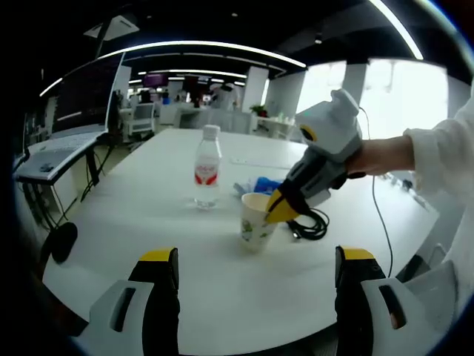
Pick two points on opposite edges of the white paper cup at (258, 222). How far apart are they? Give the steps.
True span: about 10.3 cm
Opposite edges: (258, 193), (258, 251)
Apparent span = 251 - 193 = 58 px
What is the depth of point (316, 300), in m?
0.18
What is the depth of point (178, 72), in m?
4.41
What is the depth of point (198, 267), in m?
0.21
